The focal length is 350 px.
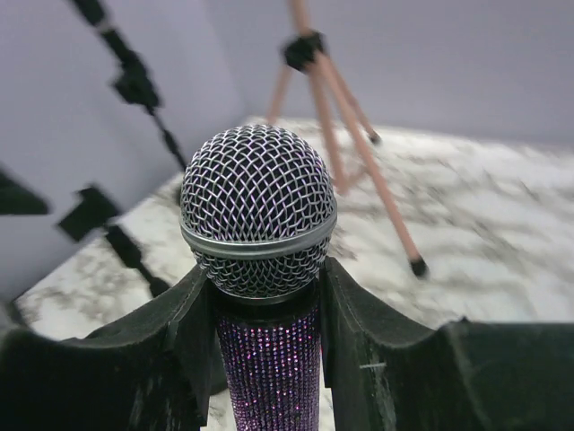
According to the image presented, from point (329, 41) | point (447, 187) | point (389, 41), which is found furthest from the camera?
point (329, 41)

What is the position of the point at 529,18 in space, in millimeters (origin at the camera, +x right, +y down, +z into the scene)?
(334, -278, 485)

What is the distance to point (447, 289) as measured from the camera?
430 mm

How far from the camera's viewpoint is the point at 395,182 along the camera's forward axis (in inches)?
24.00

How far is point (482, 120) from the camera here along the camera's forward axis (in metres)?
0.616

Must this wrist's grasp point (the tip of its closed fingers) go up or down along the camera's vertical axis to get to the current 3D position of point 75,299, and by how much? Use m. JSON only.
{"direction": "down", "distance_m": 0.127}

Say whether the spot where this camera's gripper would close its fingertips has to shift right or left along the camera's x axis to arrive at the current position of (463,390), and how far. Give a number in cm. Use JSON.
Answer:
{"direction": "right", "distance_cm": 2.0}

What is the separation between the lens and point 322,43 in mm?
418

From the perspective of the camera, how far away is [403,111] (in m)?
0.710

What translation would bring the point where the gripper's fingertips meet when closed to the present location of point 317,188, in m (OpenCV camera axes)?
(0.014, -0.029, -0.039)

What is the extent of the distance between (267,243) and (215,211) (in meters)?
0.018

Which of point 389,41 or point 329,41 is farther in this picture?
point 329,41

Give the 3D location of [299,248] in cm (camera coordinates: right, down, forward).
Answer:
(0.3, 0.9, 10.5)

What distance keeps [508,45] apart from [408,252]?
35.8 cm

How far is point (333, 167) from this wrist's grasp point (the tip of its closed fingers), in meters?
0.423

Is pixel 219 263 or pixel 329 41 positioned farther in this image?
pixel 329 41

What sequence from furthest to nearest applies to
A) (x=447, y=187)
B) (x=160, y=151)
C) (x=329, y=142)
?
1. (x=160, y=151)
2. (x=447, y=187)
3. (x=329, y=142)

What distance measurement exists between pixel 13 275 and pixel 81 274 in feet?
0.542

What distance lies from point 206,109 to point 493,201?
0.732m

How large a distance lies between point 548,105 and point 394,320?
616mm

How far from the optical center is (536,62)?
51.1 cm

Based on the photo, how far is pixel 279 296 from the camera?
0.374ft

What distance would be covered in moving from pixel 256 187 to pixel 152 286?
0.302 metres

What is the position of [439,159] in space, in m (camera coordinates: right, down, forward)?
(0.268, -0.105, 0.624)

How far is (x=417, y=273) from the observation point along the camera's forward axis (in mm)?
448

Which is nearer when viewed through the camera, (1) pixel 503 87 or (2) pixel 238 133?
(2) pixel 238 133

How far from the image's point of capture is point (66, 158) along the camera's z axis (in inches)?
28.85
